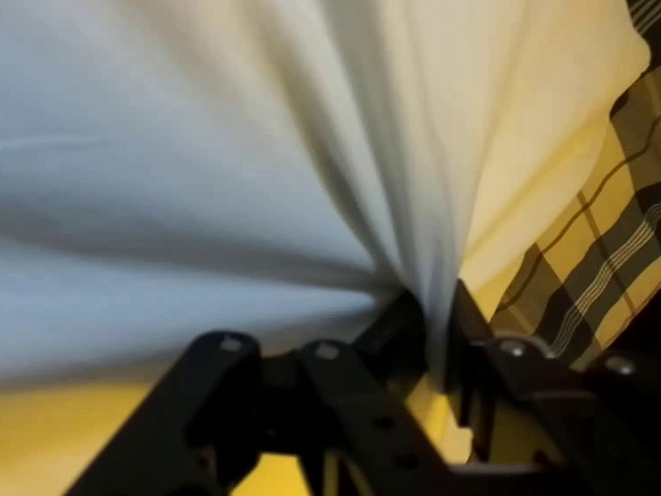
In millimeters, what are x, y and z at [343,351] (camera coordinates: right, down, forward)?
(2, 20, 123)

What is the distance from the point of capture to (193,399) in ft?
0.35

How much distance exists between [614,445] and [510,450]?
0.03 m

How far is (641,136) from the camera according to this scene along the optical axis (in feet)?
2.72

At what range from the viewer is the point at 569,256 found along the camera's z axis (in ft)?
2.82

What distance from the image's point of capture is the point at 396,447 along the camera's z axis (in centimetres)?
9.2

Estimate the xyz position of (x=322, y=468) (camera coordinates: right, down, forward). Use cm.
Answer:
(-0.1, 3.9, 11.5)

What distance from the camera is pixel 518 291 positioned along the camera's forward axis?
32.32 inches

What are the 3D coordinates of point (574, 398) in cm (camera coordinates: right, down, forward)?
(3.9, 2.4, 10.5)

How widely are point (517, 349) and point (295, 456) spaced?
4.8cm

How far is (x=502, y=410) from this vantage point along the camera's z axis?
12.0 centimetres

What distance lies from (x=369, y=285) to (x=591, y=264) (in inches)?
32.08

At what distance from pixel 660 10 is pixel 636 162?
0.19 m

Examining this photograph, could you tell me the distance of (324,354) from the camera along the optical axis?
121 millimetres

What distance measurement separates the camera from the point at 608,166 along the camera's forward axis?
0.82 meters

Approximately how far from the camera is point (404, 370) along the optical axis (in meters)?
0.12

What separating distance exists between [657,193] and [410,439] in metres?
0.93
